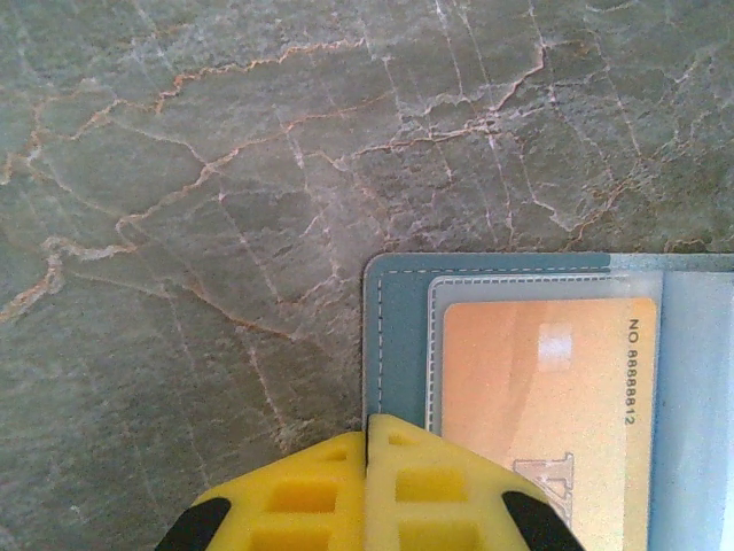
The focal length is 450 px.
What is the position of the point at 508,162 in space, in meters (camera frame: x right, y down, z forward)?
(0.033, -0.025, 0.100)

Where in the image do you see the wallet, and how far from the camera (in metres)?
(401, 299), 0.095 metres

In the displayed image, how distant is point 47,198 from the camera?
0.251 feet

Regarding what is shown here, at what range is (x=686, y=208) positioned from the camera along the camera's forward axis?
11.5 centimetres

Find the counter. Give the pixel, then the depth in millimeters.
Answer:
(172, 172), 82 millimeters

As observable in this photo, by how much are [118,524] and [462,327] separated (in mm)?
77

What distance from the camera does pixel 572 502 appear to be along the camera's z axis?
0.11 m

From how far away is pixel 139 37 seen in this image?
78mm

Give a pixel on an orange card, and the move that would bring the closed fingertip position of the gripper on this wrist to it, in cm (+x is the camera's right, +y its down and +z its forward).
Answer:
(539, 402), offset (3.9, -0.6, 0.8)

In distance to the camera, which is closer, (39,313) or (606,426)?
(39,313)

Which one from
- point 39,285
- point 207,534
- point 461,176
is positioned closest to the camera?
point 207,534

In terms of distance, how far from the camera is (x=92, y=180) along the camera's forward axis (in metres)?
0.08

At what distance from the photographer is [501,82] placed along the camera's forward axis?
9.8cm

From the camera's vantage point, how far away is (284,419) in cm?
9.1

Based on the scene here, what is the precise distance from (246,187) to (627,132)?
91 millimetres

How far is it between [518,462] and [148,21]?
11.6 cm

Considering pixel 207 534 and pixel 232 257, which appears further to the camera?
pixel 232 257

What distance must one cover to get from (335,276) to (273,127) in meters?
0.03

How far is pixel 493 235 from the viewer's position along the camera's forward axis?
0.330 ft

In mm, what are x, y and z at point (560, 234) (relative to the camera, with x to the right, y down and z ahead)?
(47, -10, 105)
